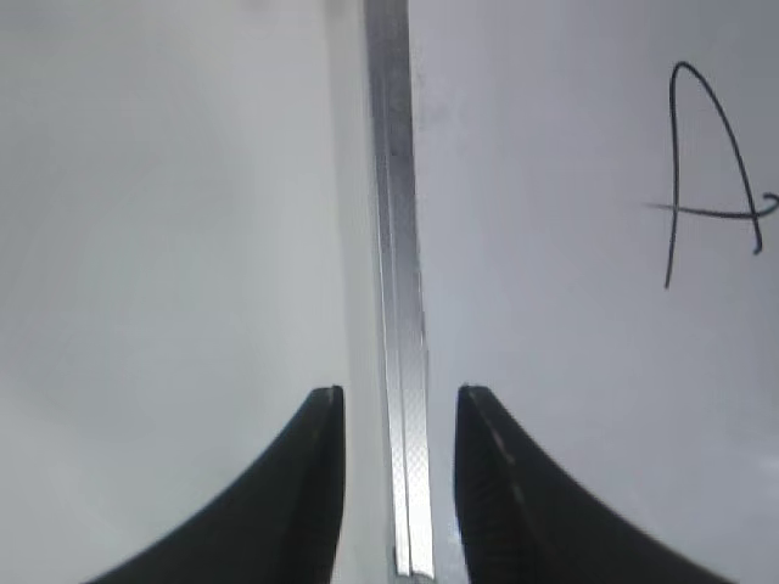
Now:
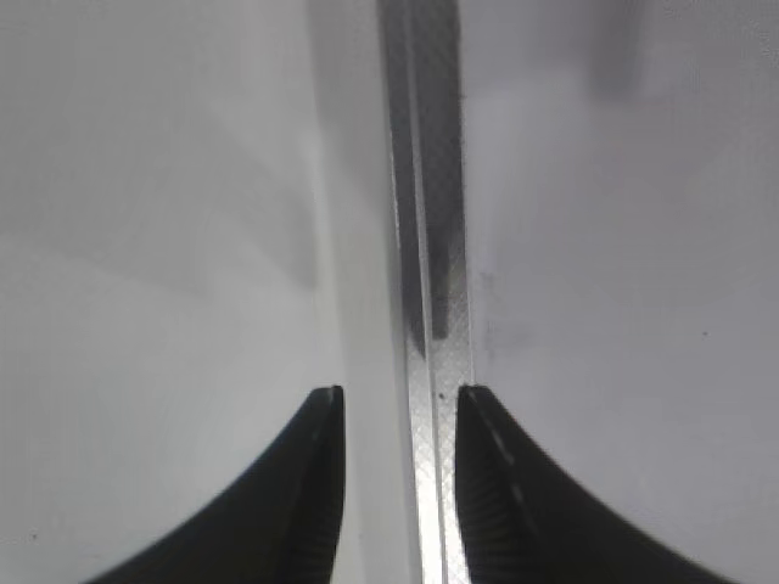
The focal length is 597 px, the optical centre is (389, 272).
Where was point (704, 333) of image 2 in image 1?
[564, 135]
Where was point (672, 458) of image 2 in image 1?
[547, 219]
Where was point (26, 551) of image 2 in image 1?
[125, 284]
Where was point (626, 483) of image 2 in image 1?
[519, 237]
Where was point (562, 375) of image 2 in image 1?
[478, 162]
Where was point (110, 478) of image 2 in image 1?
[187, 230]
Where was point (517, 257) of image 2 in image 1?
[450, 82]
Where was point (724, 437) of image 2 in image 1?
[579, 205]
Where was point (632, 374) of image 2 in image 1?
[521, 161]
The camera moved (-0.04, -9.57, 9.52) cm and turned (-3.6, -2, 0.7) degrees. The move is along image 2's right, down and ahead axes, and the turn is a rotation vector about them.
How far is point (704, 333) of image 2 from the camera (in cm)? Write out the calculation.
Same point in image 1: (564, 135)
Lens distortion: small
Corrected for the turn = (564, 135) rotated by (3.6, 2, -0.7) degrees = (588, 91)
Shift in y = 91 - 333 = -242 px
Pixels from centre = 91 - 272 = -181 px
Depth = (focal length × move down - pixels from centre × move ahead) / shift = (597 × (-9.57) - (-181) × 9.52) / (-242) = (-5713.29 - (-1723.12)) / (-242) = -3990.17 / (-242) = 16.5 cm
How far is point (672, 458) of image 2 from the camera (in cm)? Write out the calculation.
Same point in image 1: (547, 219)
Lens distortion: small
Corrected for the turn = (547, 219) rotated by (3.6, 2, -0.7) degrees = (570, 178)
Shift in y = 178 - 458 = -280 px
Pixels from centre = 178 - 272 = -94 px
Depth = (focal length × move down - pixels from centre × move ahead) / shift = (597 × (-9.57) - (-94) × 9.52) / (-280) = (-5713.29 - (-894.88)) / (-280) = -4818.41 / (-280) = 17.2 cm
